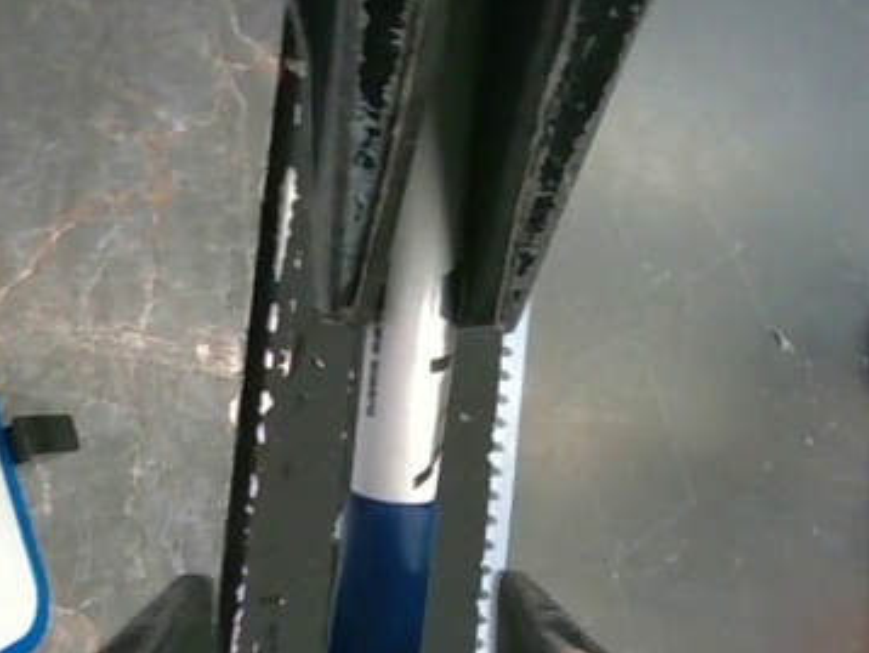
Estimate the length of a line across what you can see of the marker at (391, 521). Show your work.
Physical span ≈ 1.1 cm
Edge pixels: (342, 516), (436, 527)
Apparent span = sqrt((436 - 342)^2 + (527 - 516)^2) = 95 px
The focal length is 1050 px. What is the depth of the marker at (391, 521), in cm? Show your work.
Depth = focal length * physical span / apparent span = 1050 * 1.1 / 95 = 12.2 cm
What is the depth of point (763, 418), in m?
0.56
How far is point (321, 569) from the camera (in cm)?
42.4
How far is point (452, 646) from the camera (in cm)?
45.2
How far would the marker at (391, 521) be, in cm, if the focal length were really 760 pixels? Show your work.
Depth = focal length * physical span / apparent span = 760 * 1.1 / 95 = 8.8 cm
